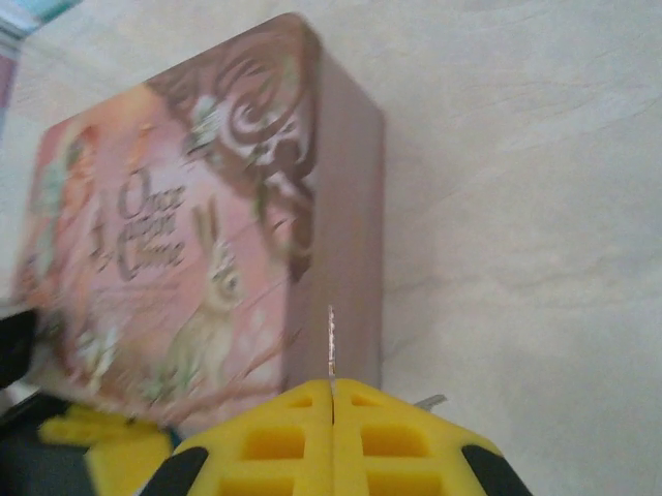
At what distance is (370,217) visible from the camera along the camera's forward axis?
214 millimetres

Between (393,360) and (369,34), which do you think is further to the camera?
(369,34)

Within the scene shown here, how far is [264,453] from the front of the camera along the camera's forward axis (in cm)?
7.4

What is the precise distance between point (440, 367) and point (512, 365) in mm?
33

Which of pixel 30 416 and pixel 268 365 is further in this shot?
pixel 30 416

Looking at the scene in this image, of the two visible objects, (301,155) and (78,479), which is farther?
(78,479)

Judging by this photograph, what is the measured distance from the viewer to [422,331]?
206 millimetres

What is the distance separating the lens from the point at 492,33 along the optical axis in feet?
0.698

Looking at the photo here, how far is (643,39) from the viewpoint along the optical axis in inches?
6.91

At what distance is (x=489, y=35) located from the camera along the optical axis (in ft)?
0.701

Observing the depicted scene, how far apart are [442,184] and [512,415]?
0.378ft

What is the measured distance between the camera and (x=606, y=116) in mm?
178

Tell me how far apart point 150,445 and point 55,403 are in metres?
0.065

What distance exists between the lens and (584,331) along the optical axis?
0.552 ft

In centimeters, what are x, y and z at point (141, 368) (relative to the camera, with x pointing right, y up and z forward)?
(-8.6, -5.6, 18.8)

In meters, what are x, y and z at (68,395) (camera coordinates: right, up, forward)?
(-0.138, -0.078, 0.216)

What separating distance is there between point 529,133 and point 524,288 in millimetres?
75
